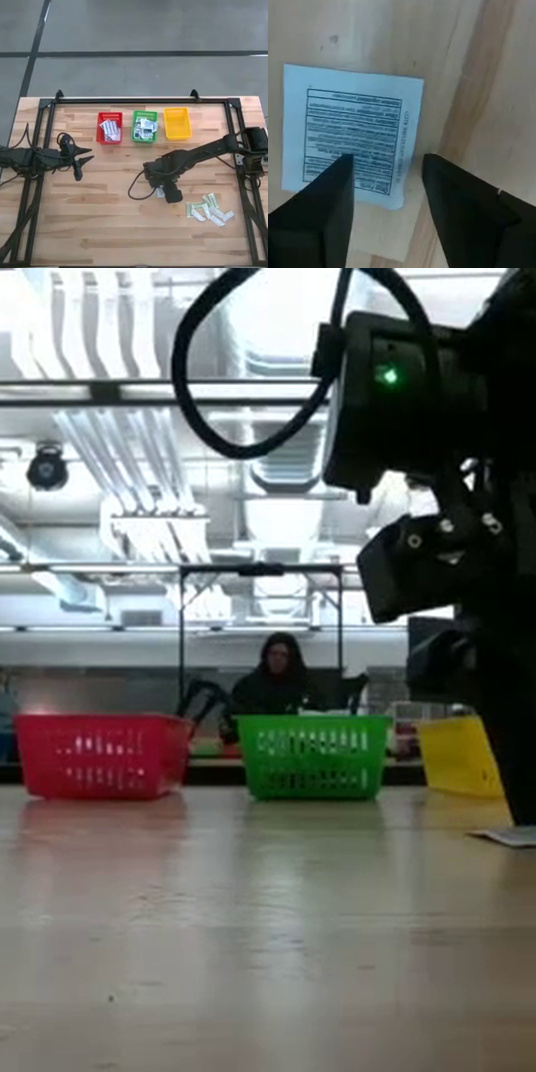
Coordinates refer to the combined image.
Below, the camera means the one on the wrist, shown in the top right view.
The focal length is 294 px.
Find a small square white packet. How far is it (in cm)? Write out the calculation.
Location: (352, 130)
Edge pixels: (282, 130), (413, 145)
Size in the image = √((413 − 282)² + (145 − 130)²) = 132 px
Actual size ≈ 4.2 cm
Depth = focal length × actual size / size in the image = 294 × 4.2 / 132 = 9.4 cm
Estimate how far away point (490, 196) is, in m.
0.071
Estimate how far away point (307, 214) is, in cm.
6.3
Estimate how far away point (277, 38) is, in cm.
8.6
